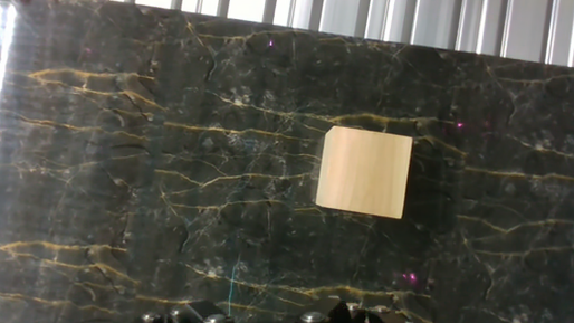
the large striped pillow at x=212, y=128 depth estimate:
Large striped pillow not visible.
the block at x=363, y=171 depth:
37.2 centimetres.
the spot at x=163, y=47 camera range:
43.0 centimetres.
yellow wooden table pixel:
Yellow wooden table not found.
